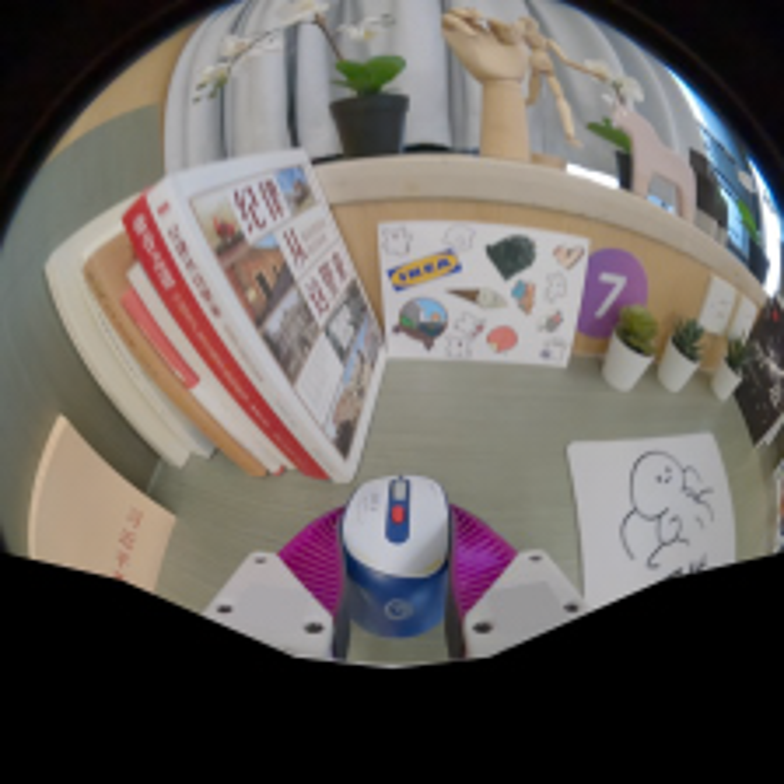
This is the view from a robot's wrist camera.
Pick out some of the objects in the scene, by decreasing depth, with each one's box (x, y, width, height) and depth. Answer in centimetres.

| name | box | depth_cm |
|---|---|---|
| white paper with drawing | [378, 220, 210, 148] | 28.5 |
| white orchid black pot | [602, 332, 52, 60] | 26.3 |
| small potted succulent | [602, 304, 56, 88] | 25.0 |
| purple round sticker | [578, 248, 70, 92] | 24.9 |
| book | [126, 262, 164, 210] | 18.1 |
| book | [122, 150, 263, 333] | 14.5 |

